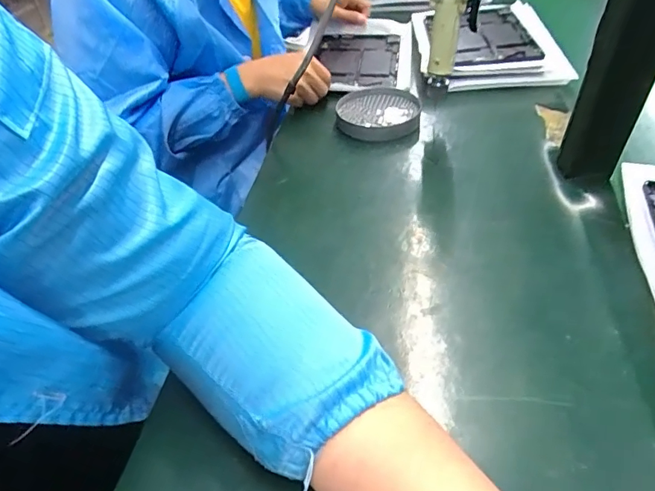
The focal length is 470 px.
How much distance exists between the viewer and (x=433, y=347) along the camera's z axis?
1.233ft

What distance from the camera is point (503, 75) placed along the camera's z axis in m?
0.687

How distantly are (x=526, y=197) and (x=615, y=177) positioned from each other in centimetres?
9.7

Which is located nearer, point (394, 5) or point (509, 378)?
point (509, 378)

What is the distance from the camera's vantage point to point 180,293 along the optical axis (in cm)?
31.3

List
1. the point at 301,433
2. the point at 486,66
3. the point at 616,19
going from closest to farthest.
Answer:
the point at 301,433 < the point at 616,19 < the point at 486,66

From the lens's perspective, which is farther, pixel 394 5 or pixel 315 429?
pixel 394 5

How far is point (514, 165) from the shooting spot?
559 mm

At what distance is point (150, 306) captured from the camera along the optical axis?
0.996 ft

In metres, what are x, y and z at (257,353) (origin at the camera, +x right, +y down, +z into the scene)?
(-0.043, 0.068, 0.293)

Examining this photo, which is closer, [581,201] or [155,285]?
[155,285]

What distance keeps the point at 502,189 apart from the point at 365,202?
0.502ft

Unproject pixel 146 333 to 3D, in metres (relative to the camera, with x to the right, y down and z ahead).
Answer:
(-0.123, 0.060, 0.320)

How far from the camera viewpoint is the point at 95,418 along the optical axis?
1.010 ft

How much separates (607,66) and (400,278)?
0.880ft

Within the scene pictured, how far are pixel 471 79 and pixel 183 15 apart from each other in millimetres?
409

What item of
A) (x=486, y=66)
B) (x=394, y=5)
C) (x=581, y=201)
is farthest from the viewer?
(x=394, y=5)

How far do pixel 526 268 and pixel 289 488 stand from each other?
0.273 m

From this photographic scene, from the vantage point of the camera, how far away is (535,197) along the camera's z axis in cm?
49.6

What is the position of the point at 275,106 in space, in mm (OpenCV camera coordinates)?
(-76, -205, 692)

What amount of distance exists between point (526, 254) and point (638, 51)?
199 millimetres

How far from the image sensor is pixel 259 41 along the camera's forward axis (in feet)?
2.518

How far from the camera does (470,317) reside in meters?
0.391
